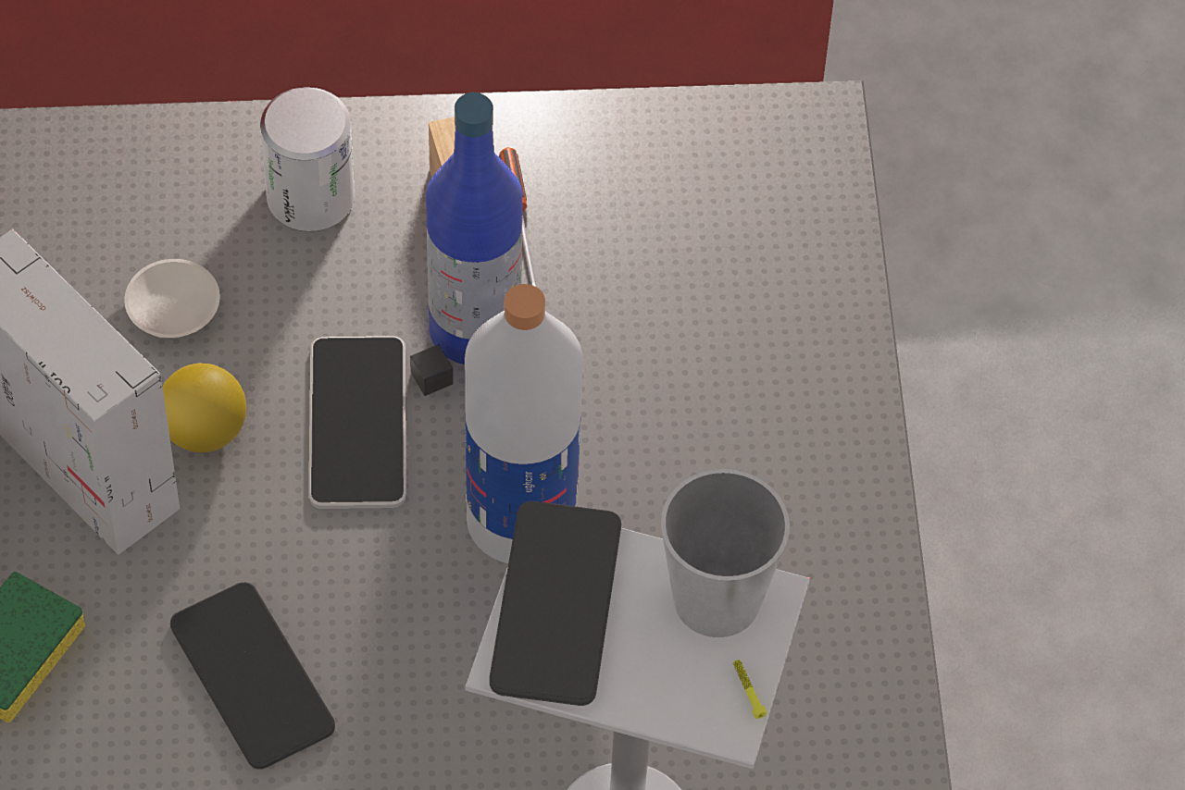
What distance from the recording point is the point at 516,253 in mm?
2832

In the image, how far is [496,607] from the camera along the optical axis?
2457 mm

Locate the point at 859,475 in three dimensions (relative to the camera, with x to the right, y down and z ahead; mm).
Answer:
(216, 65, 2888)

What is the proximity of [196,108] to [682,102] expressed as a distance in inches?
16.45

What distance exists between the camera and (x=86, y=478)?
2769mm

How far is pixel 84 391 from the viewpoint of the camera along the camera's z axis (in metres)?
2.674

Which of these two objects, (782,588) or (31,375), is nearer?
(782,588)

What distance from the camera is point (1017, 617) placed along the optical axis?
371.3cm

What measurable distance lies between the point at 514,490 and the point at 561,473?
3.9cm

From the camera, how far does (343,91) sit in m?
3.444

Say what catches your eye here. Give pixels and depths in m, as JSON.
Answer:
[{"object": "bottle", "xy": [471, 231], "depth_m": 2.775}, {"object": "can", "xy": [307, 159], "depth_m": 2.911}]

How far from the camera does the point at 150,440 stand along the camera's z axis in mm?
2744

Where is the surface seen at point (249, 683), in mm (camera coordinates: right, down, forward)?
(-265, 223, 2764)

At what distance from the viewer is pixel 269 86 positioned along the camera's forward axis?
135.08 inches

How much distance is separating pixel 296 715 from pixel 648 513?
332mm

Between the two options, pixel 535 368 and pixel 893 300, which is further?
pixel 893 300

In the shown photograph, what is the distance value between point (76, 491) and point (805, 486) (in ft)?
1.909
